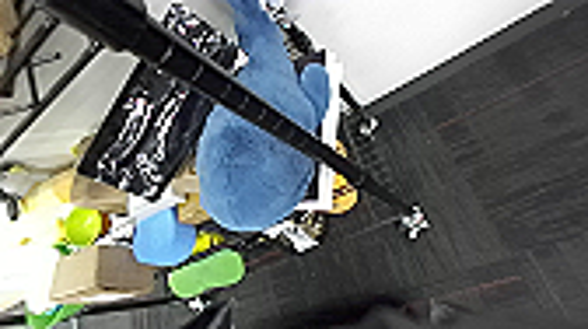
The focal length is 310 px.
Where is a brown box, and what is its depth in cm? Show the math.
Position in the image: (99, 274)
Edges: (101, 246), (101, 299)
Span in pixels = 299 - 246 = 53 px
True span ≈ 10.5 cm
Distance from the camera = focal length × true span / span in pixels = 310 × 10.5 / 53 = 61.4 cm
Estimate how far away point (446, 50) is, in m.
0.998
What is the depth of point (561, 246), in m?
0.780
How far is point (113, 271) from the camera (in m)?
0.623
